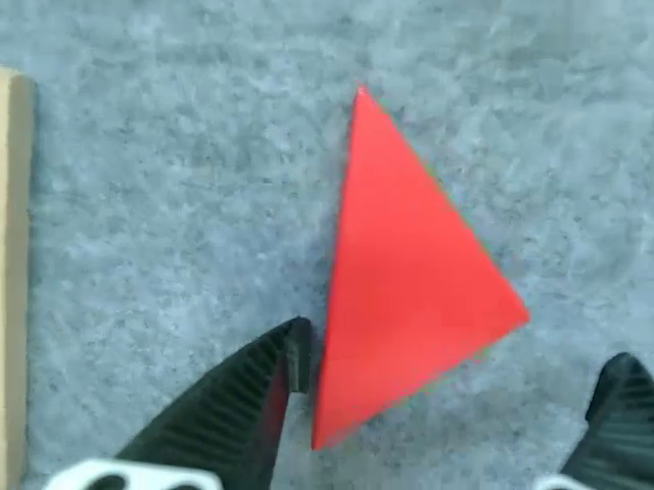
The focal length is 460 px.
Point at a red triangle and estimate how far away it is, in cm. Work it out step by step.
Location: (421, 298)
Edges: (334, 267), (512, 290)
Apparent size = √((512 - 334)² + (290 - 267)²) = 179 px
True size ≈ 4.4 cm
Depth = focal length · true size / apparent size = 460 · 4.4 / 179 = 11.3 cm
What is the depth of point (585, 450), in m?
0.079
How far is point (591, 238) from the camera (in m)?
0.112
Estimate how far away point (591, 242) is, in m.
0.113
